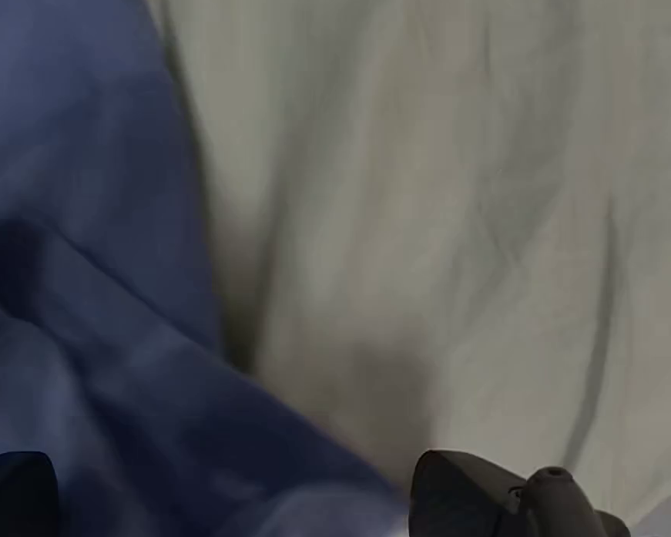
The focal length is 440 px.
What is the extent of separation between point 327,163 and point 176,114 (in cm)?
6.6

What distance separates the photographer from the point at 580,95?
0.381 ft

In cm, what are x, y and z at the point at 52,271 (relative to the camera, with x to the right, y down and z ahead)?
(-10.4, 0.1, 13.8)

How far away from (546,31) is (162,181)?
14.0 cm

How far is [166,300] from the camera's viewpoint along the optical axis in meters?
0.142

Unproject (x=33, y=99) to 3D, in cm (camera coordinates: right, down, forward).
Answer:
(-12.3, -7.3, 14.3)

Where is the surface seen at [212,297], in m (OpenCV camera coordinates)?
(-0.041, 0.010, 0.141)

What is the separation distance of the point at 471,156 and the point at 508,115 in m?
0.018

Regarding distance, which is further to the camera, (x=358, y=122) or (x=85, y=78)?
(x=85, y=78)

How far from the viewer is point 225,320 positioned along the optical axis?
0.460ft

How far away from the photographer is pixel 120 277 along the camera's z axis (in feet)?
0.463

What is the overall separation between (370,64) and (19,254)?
142 mm

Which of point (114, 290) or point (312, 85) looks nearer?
point (312, 85)

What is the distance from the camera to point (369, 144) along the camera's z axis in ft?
0.360

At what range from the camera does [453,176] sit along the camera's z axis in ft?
0.372

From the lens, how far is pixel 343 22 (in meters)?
0.113

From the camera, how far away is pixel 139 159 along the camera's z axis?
0.146 meters

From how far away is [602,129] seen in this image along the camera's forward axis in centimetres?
11.6

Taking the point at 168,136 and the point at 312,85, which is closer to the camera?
the point at 312,85

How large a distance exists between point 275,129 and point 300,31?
3.1cm

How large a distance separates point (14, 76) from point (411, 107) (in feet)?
0.536
